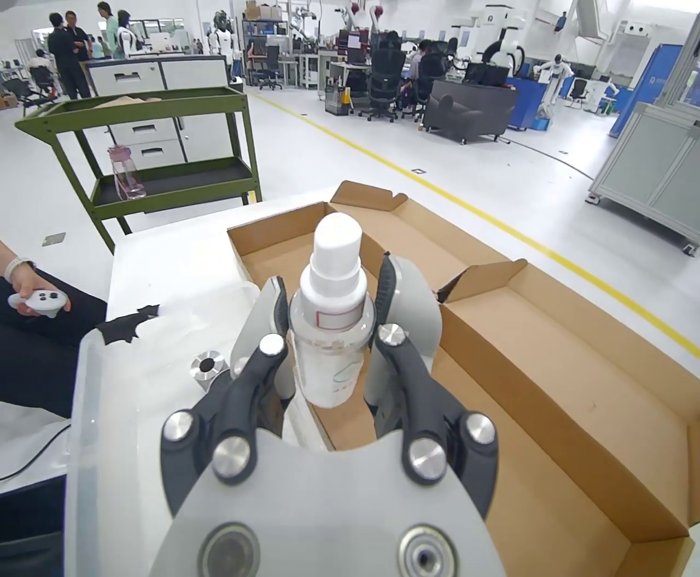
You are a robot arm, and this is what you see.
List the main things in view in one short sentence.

In view are a gripper holding a white bottle, an open cardboard box, a small metal cylinder, a green cart, a hand with a controller, and people, chairs and robots in the background.

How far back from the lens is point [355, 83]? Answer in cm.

The camera sees point [355, 83] at a depth of 424.2 cm.

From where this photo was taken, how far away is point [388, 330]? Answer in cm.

Point [388, 330] is at a depth of 9.2 cm.

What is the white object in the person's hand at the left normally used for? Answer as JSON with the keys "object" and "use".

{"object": "game controller", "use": "controlling a video game or a machine by hand"}

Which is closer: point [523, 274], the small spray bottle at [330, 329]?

Between point [523, 274] and the small spray bottle at [330, 329], the lens is nearest to the small spray bottle at [330, 329].

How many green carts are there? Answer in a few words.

One green cart.

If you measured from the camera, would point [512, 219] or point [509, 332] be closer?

Of point [512, 219] and point [509, 332], the camera is closer to point [509, 332].

